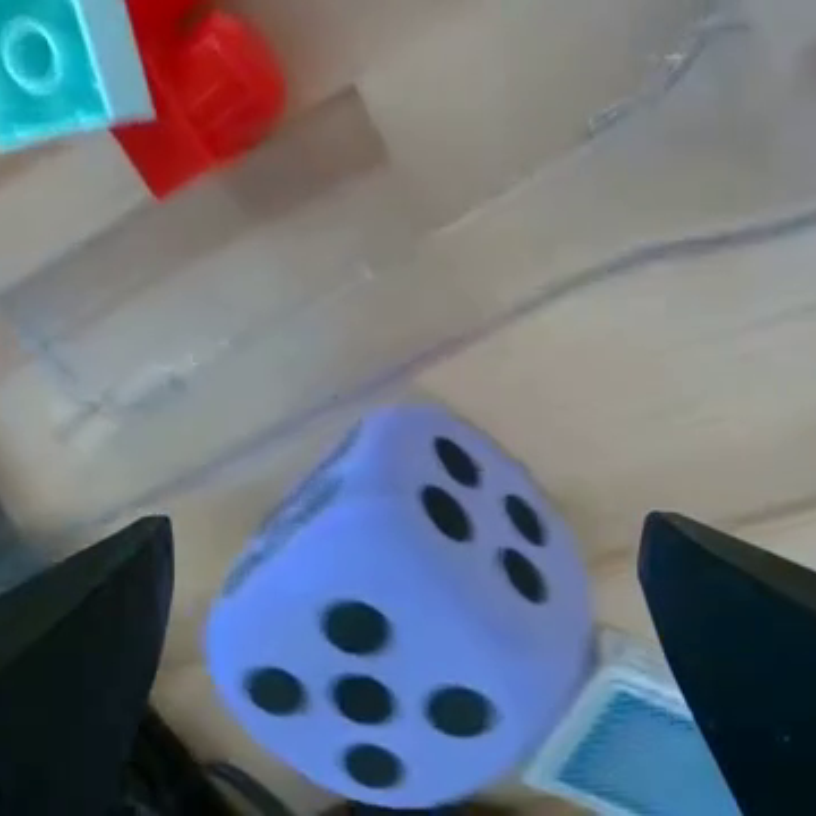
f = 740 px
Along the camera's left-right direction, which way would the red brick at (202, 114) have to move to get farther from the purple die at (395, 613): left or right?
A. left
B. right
A
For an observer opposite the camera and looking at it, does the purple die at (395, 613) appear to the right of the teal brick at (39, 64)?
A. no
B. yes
A
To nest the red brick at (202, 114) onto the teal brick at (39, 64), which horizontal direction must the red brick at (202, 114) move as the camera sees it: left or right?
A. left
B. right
A
